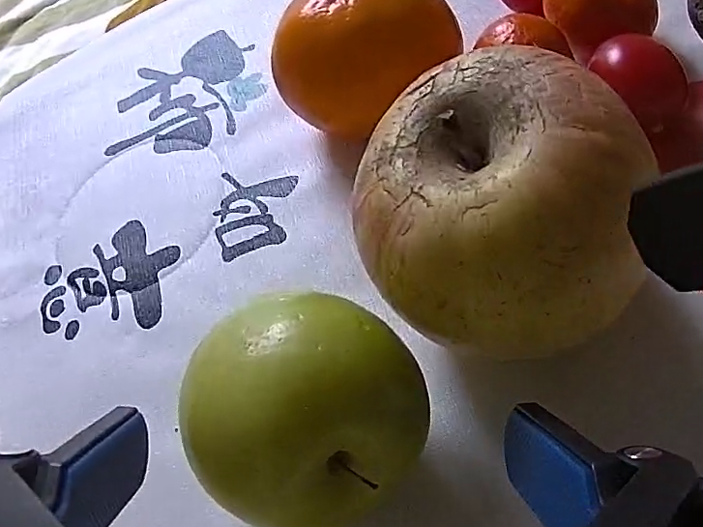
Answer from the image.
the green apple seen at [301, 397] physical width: 5 centimeters.
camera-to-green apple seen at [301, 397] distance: 13 centimeters.
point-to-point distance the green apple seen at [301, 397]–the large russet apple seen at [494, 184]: 6 centimeters.
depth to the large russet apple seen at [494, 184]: 14 centimeters.
